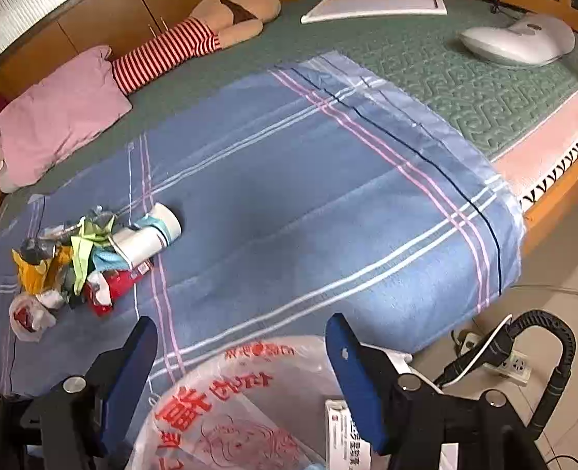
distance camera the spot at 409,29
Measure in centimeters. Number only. 66.8
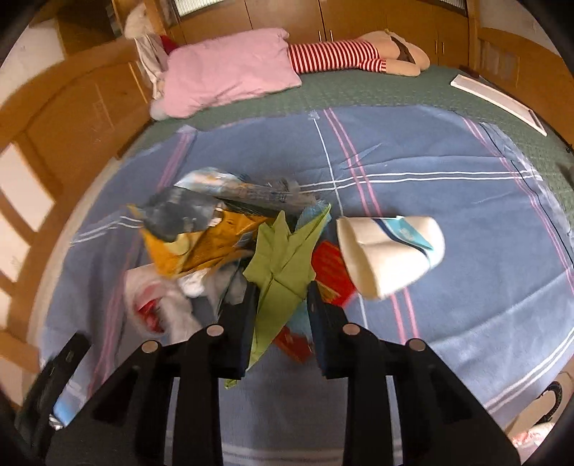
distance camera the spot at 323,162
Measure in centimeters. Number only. 32.1
